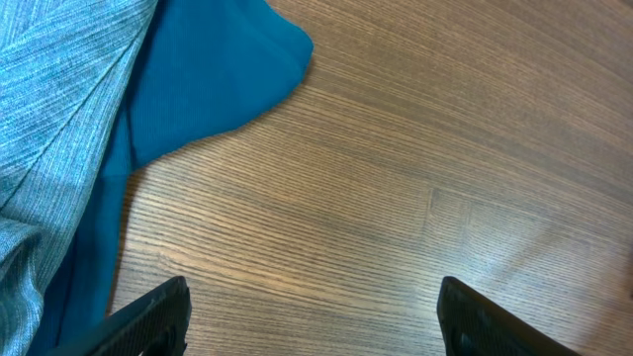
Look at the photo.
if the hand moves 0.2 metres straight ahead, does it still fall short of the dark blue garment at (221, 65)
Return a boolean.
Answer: False
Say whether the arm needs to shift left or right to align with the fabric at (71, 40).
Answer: Left
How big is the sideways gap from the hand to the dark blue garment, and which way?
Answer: 0.057 metres left
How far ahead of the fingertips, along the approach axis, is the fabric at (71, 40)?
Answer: 0.088 metres
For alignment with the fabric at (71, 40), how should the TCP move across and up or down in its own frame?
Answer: 0.112 metres left and 0.065 metres up
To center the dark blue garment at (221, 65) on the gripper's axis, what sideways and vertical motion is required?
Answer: 0.057 metres left and 0.049 metres up
